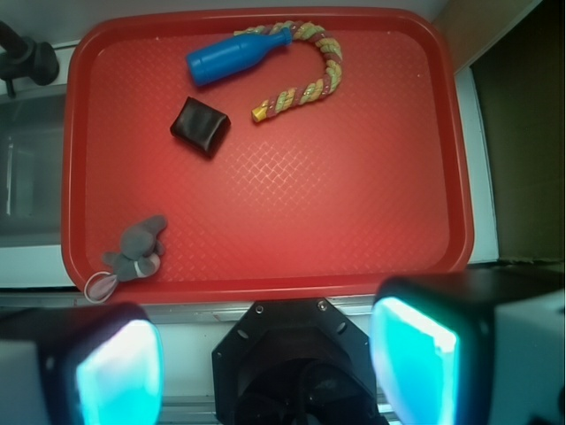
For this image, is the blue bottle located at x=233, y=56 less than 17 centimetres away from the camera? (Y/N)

N

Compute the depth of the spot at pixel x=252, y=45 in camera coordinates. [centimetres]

Estimated at 28.6 centimetres.

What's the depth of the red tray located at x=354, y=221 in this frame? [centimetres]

The depth is 29.8 centimetres.

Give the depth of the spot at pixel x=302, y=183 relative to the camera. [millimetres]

Around 300 millimetres.

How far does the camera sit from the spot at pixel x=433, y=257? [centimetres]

About 29.8 centimetres.

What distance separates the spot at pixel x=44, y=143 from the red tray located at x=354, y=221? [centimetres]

33.7 centimetres

